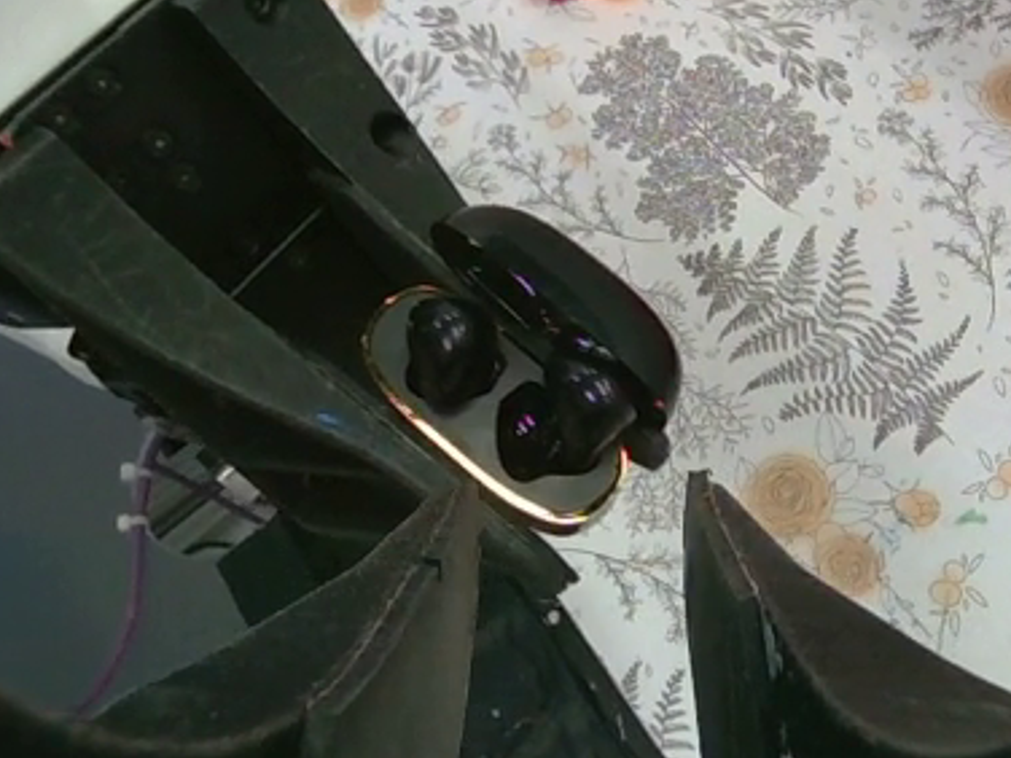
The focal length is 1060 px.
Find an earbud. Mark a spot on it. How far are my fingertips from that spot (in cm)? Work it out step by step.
Where the fingertips would meet: at (579, 508), depth ≈ 14.9 cm
Earbud: at (455, 366), depth ≈ 18.2 cm
Ahead = object depth - fingertip depth = 18.2 - 14.9 = 3.3 cm
Right of the fingertips ≈ -2.2 cm
Down from the fingertips ≈ -2.0 cm
Distance = √(ahead² + right² + down²) = √(3.3² + (-2.2)² + (-2.0)²) = 4.4 cm
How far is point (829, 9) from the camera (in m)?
0.579
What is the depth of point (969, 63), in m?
0.543
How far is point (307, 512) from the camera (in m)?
0.231
